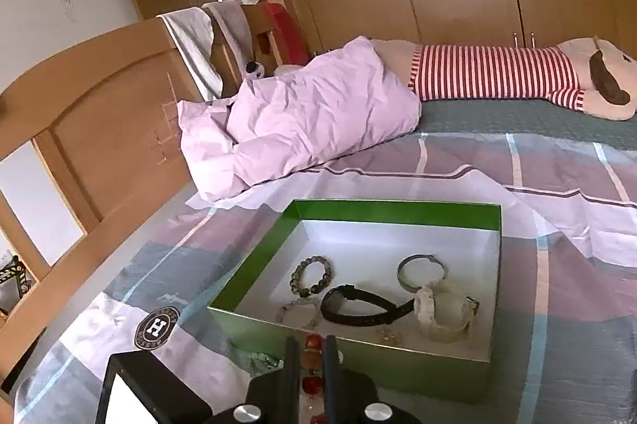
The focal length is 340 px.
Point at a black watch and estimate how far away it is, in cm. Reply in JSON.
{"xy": [337, 296], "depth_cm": 37.9}
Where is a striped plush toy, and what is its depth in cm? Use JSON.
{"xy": [537, 73], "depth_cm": 69.5}
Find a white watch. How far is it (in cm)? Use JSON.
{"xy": [442, 333], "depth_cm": 30.1}
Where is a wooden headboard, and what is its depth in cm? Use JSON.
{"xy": [94, 108], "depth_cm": 53.7}
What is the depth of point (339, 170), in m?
0.658
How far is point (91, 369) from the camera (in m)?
0.410
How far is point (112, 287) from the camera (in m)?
0.573
